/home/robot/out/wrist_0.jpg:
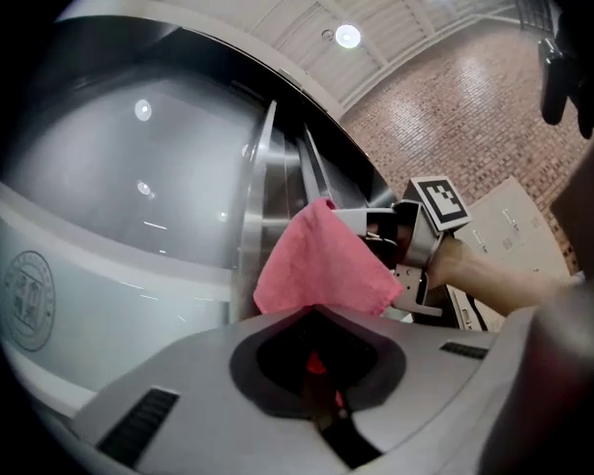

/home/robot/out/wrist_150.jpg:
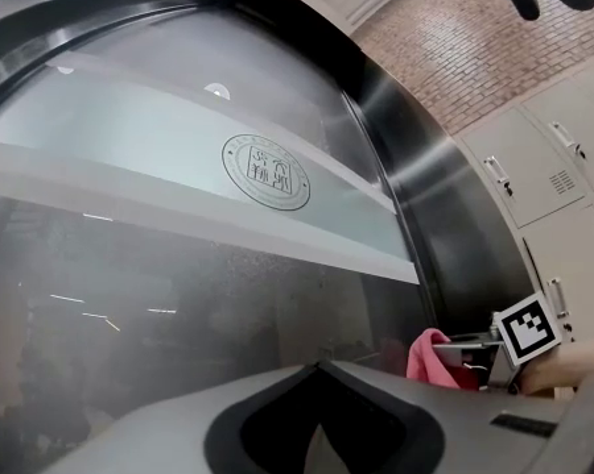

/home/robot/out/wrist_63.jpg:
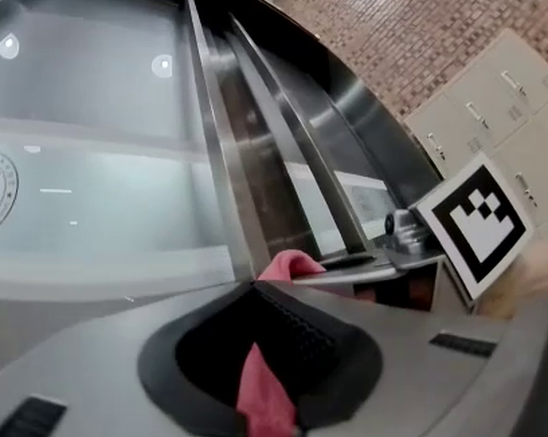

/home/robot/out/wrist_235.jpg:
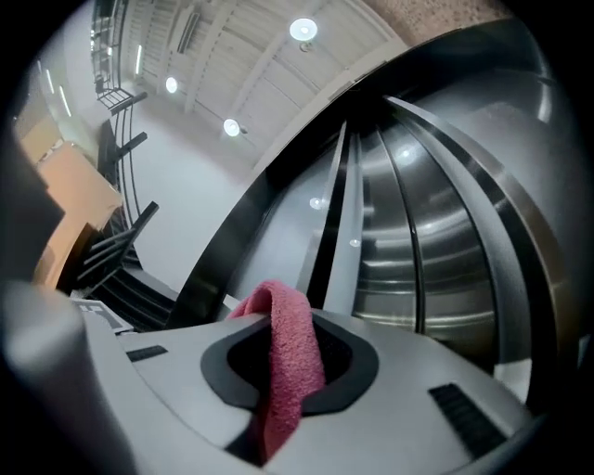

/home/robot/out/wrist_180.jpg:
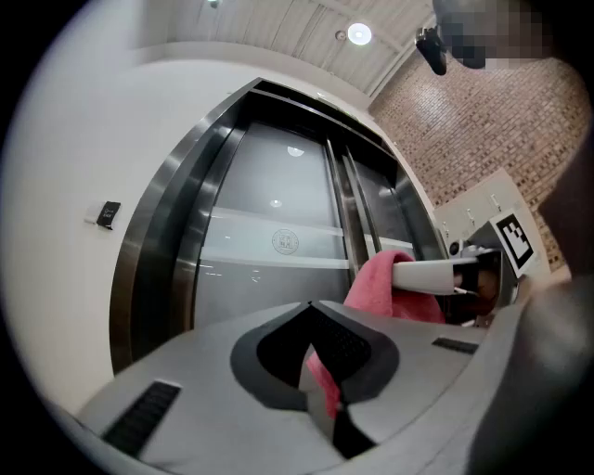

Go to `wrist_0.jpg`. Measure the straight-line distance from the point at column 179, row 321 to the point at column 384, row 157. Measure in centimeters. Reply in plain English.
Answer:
Just about 241.7 cm.
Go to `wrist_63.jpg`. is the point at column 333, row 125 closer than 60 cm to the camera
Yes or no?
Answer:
no
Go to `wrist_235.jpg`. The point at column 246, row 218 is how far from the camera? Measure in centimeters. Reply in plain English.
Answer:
It's 104.8 cm away.
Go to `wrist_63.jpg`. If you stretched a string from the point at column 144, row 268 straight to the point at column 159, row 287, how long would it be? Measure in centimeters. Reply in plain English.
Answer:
~3.0 cm
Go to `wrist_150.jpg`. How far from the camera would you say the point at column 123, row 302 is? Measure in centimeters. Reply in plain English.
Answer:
Around 10.0 cm.
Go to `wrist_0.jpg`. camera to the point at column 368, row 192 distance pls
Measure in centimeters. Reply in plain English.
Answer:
Depth: 119.2 cm.
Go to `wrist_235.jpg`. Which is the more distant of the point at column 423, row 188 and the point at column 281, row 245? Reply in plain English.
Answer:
Farther: the point at column 281, row 245
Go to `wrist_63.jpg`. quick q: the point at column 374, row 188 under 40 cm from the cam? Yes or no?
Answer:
no
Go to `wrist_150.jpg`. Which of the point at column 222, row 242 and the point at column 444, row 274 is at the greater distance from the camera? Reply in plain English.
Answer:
The point at column 444, row 274 sits farther back.
